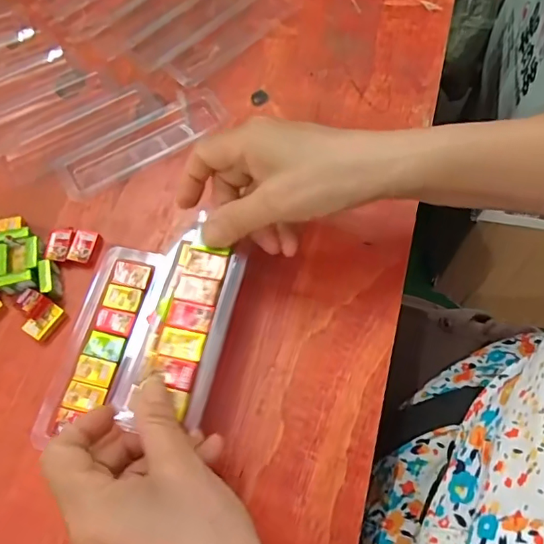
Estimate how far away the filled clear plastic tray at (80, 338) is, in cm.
32.1
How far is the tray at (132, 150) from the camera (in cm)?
39.1
